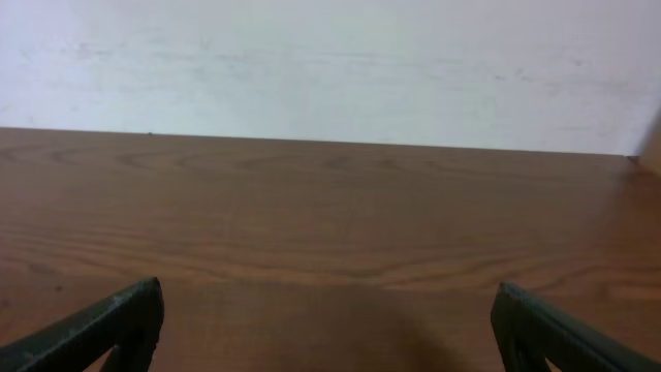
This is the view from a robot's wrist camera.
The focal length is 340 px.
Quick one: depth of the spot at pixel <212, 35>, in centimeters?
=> Roughly 52.8 cm from the viewpoint.
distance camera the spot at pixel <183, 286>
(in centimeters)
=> 31.3 cm, roughly.
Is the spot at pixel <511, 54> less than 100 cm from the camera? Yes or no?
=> Yes
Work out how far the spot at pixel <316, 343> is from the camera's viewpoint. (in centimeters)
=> It's 26.8 cm away.
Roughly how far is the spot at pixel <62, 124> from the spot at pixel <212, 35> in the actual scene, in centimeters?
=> roughly 34.1 cm
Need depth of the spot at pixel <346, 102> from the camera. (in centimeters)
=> The spot at pixel <346, 102> sits about 57.2 cm away.
